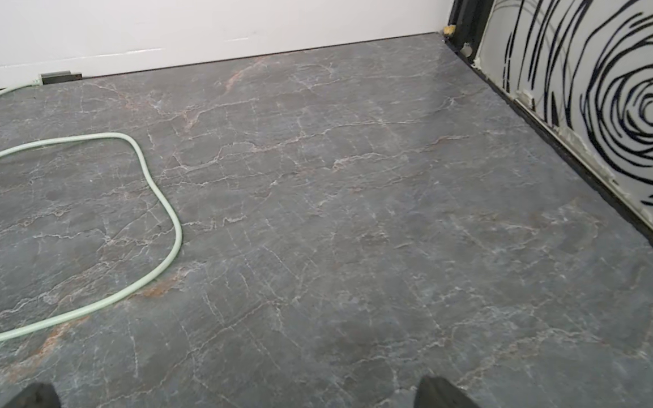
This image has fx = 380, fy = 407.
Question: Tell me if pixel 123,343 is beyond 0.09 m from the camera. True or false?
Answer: true

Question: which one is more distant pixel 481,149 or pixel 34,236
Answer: pixel 481,149

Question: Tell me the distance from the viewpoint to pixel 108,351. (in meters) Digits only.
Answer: 0.187

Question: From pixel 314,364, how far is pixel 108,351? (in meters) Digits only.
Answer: 0.109

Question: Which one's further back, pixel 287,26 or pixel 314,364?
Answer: pixel 287,26

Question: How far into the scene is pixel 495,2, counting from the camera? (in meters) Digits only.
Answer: 0.461

